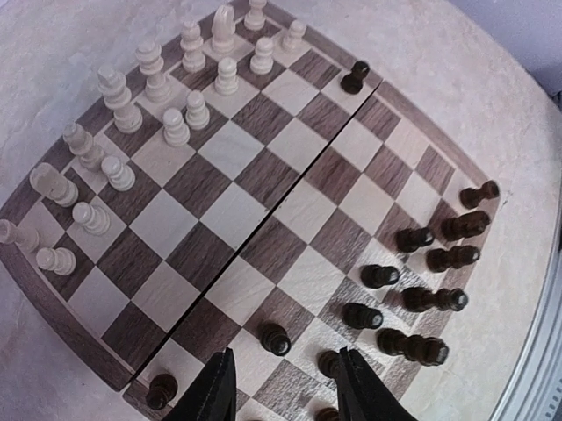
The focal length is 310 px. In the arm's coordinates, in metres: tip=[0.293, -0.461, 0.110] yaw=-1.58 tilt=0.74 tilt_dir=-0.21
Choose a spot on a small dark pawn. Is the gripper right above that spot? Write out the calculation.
Small dark pawn: at (162, 389)
Where the gripper would land: (264, 338)
Offset right in the picture ~ -0.054 m
Offset up in the picture ~ -0.027 m
Picture right, in the arm's axes = (cos(yaw), sin(yaw)) = (cos(-1.58), sin(-1.58)) = (-0.009, -1.000)
Picture up, in the arm's axes = (-sin(yaw), cos(yaw)) = (1.000, -0.009)
Move = offset right * picture right + offset up * picture up = -0.054 * (-0.009, -1.000) + (-0.027) * (1.000, -0.009) = (-0.027, 0.054) m
Target = tip + move = (0.293, -0.461) + (-0.027, 0.054) = (0.266, -0.407) m
Length of the move = sqrt((-0.027)**2 + 0.054**2) = 0.060 m
Lined up (within 0.02 m)? 0.060 >= 0.02, so no
